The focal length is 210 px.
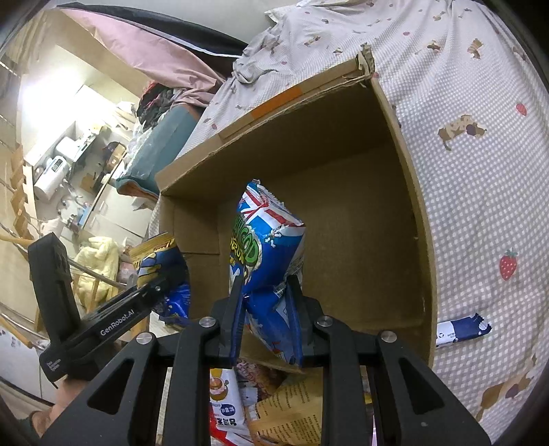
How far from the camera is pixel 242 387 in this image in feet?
0.54

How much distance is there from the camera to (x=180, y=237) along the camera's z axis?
0.28 meters

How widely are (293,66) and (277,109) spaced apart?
489mm

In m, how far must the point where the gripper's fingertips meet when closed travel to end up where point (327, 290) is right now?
0.10

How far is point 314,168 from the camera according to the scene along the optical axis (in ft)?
0.74

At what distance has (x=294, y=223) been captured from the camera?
0.310 ft

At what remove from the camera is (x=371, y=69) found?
9.5 cm

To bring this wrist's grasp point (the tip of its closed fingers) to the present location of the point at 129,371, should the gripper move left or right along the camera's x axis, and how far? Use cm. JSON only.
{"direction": "left", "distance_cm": 4.9}

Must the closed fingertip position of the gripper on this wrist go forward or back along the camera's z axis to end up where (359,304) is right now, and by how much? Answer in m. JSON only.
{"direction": "forward", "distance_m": 0.047}

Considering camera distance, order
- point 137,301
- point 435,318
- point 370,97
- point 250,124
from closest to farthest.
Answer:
point 435,318 < point 370,97 < point 137,301 < point 250,124

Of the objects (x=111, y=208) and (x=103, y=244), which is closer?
(x=103, y=244)

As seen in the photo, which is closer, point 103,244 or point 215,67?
point 215,67

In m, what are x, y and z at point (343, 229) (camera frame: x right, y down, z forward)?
(0.077, 0.001, 0.200)

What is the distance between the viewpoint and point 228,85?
77.7 cm

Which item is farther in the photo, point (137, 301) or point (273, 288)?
point (137, 301)

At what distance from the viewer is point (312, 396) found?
0.11 m

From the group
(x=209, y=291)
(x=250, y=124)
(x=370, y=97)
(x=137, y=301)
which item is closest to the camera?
(x=370, y=97)

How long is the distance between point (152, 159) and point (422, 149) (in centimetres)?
60.7

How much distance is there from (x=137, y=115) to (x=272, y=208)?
1108 millimetres

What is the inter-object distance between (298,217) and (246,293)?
0.15 m

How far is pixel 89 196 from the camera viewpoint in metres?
2.08

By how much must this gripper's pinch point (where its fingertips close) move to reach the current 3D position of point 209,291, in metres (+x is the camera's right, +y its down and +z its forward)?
(-0.084, 0.057, 0.163)

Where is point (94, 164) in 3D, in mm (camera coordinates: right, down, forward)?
(-2456, -918, 2190)

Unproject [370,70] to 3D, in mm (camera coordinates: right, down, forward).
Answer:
(69, -104, 97)

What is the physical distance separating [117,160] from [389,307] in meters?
3.13

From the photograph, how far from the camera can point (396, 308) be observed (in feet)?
0.50

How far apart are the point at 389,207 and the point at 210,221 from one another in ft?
0.82
